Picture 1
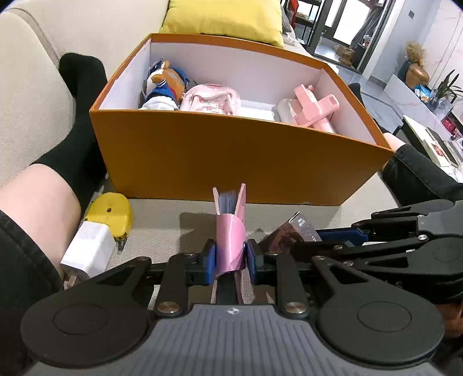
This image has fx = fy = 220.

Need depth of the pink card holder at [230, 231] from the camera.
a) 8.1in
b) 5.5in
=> b
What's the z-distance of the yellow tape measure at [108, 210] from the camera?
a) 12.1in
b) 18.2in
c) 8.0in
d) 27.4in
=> c
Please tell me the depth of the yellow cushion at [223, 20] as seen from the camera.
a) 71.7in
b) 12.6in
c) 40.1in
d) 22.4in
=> d
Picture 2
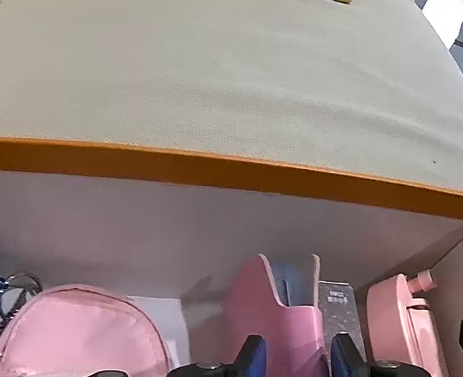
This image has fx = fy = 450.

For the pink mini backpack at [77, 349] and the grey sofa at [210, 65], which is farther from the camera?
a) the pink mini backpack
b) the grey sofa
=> b
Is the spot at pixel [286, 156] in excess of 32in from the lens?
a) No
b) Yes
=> a
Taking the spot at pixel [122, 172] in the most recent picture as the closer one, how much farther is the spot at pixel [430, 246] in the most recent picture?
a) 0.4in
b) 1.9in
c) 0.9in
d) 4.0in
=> b
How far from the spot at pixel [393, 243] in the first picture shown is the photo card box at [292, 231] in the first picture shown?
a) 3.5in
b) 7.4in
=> a
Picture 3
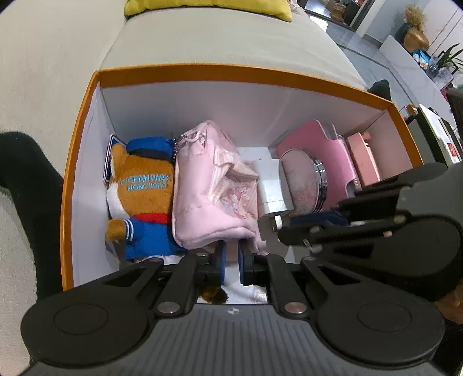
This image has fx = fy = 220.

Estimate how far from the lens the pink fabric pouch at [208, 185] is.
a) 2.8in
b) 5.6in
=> b
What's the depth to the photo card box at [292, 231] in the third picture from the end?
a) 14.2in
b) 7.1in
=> b
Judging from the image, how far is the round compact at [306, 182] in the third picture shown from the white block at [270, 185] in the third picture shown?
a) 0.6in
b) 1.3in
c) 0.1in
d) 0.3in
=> b
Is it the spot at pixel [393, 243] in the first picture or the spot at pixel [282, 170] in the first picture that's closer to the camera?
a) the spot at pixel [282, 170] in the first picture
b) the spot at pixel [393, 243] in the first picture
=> b
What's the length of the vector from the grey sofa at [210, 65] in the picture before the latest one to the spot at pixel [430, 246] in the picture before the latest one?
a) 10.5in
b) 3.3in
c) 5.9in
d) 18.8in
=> a
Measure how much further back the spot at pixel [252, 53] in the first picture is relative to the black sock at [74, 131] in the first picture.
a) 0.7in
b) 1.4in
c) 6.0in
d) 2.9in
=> d
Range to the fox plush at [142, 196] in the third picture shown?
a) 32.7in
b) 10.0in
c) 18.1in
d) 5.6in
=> d
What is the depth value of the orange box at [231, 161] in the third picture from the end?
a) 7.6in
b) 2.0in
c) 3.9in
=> a
